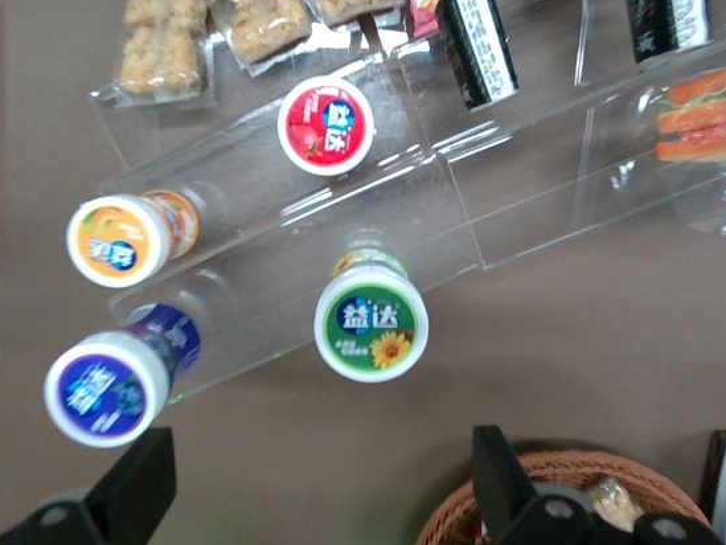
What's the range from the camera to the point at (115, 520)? 0.108 metres.
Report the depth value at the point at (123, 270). 0.301 metres.
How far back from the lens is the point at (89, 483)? 0.518 metres.
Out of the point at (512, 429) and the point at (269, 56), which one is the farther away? The point at (512, 429).
